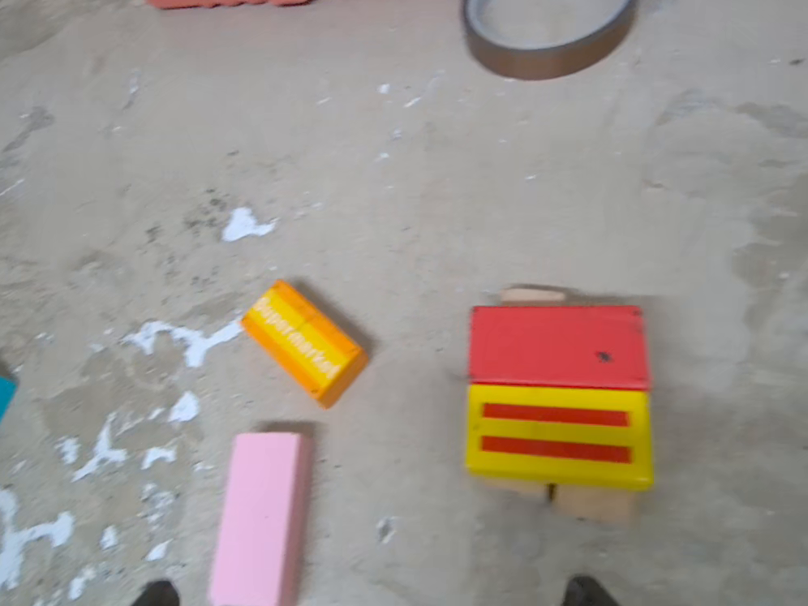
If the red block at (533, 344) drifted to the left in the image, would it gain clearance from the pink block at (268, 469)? No
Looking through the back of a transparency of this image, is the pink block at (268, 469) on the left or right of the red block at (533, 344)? Right
